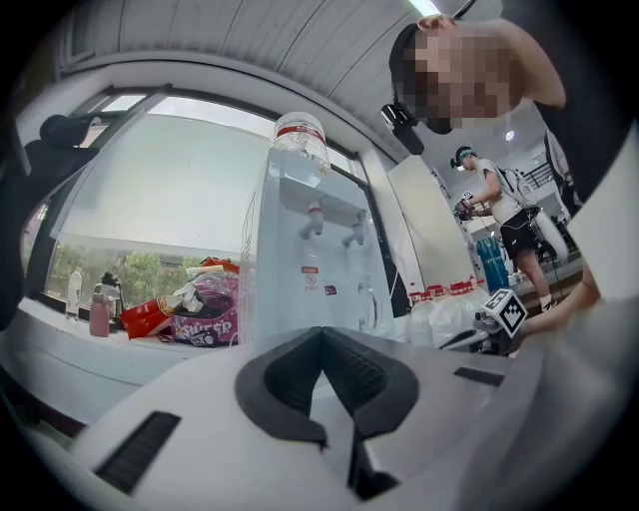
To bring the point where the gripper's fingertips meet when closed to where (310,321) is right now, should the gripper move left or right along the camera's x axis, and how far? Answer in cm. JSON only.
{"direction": "left", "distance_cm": 2.4}

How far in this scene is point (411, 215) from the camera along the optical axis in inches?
49.75

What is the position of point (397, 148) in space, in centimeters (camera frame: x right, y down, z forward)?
(137.4, -189.8, 219.1)

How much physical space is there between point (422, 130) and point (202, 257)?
10.797ft

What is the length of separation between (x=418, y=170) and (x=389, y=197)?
0.401m

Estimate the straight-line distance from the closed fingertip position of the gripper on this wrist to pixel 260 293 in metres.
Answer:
0.104

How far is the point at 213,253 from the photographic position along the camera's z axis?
0.628 metres

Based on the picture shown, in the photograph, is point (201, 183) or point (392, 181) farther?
point (392, 181)

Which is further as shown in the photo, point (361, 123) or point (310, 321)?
point (361, 123)

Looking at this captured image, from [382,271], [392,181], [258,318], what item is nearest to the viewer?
[258,318]

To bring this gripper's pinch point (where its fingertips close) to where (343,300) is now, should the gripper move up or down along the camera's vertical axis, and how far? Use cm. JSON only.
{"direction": "down", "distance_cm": 3.2}

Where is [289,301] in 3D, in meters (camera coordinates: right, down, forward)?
(-0.046, 0.069, 0.210)

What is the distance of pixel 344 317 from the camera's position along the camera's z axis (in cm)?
25.4

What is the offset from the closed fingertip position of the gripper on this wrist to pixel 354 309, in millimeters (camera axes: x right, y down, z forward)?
(57, 53, 164)

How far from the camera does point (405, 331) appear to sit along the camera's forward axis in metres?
0.736

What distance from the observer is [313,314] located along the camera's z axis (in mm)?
224

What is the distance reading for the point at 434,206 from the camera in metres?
1.082

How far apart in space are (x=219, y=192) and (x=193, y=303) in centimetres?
70.0

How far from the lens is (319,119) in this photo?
4.786ft

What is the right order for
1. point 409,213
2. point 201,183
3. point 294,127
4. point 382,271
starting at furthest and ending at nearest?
point 409,213, point 201,183, point 294,127, point 382,271

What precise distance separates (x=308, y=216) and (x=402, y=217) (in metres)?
1.361

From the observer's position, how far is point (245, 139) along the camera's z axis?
1010mm

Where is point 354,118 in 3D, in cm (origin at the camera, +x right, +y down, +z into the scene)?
(44.7, -178.8, 155.3)

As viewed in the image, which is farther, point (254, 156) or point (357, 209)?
point (254, 156)

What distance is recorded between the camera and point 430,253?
1.094m

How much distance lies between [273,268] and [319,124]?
2.138 ft

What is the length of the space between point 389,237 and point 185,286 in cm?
157.2
